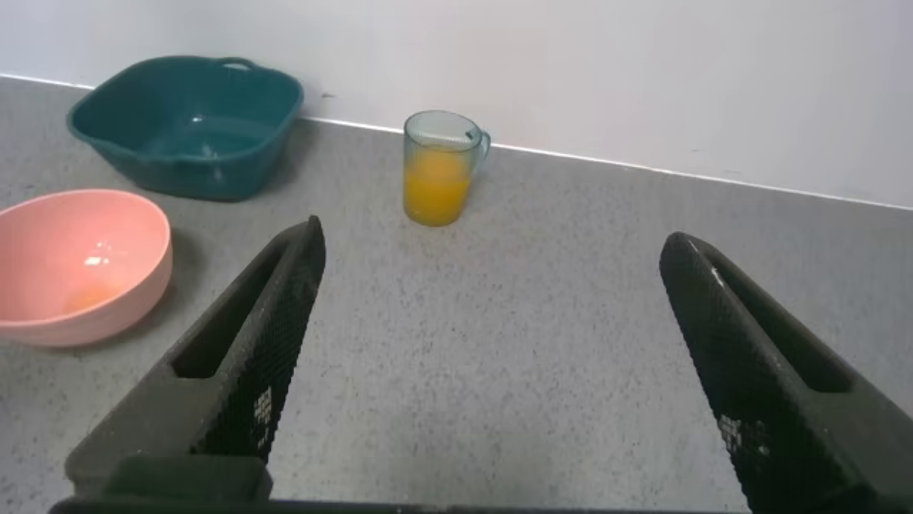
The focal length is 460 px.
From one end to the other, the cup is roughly 0.128 metres.
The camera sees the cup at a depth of 0.486 metres.
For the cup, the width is 0.079 metres.
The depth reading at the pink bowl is 0.412 metres.
